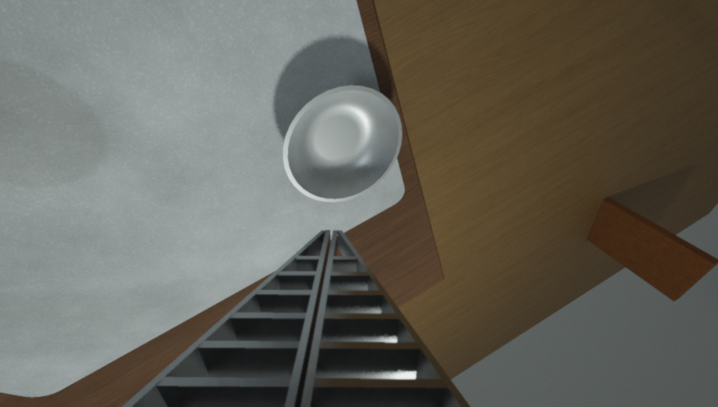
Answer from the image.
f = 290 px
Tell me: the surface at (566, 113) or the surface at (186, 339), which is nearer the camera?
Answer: the surface at (186, 339)
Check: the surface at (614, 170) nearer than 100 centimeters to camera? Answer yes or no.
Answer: no
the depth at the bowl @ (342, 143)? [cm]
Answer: 22.8 centimeters
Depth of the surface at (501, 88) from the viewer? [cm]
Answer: 115.9 centimeters
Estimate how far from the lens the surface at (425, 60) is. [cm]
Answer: 95.6 centimeters
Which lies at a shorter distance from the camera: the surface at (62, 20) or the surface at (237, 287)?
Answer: the surface at (62, 20)
